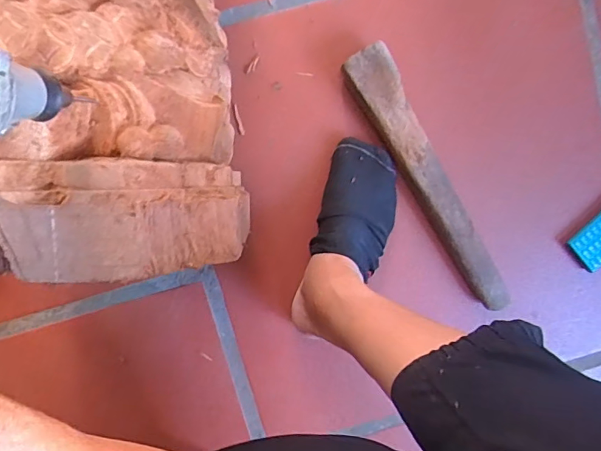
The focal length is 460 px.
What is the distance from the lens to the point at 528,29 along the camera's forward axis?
56.3 centimetres

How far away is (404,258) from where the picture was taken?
560 mm

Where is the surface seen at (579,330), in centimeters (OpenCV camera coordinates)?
(35.4, 13.4, 59.0)

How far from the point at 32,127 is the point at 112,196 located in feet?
0.184

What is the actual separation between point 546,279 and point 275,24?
44.8cm

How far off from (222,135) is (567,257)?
1.488ft

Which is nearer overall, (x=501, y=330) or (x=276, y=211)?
(x=501, y=330)

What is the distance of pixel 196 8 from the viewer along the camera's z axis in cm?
31.5

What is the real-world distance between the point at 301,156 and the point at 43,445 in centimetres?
41.9

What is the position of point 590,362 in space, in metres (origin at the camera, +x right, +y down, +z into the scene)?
(0.381, 0.180, 0.610)

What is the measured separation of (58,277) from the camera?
9.96 inches

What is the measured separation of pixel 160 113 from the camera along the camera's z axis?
0.936 ft

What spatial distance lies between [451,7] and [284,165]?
268 millimetres

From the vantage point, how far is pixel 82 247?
252 millimetres

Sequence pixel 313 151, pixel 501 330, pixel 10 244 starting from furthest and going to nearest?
pixel 313 151, pixel 501 330, pixel 10 244

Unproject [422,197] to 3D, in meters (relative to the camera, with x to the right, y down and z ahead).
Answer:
(0.138, -0.031, 0.529)

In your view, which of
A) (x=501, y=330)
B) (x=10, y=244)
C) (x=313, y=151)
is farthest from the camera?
(x=313, y=151)

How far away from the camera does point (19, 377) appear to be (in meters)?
0.548

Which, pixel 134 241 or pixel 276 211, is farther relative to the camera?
pixel 276 211

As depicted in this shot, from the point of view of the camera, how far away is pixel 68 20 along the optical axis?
268 millimetres

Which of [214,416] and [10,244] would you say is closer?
[10,244]

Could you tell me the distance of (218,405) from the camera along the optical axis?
558 millimetres

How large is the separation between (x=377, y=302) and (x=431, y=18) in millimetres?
349
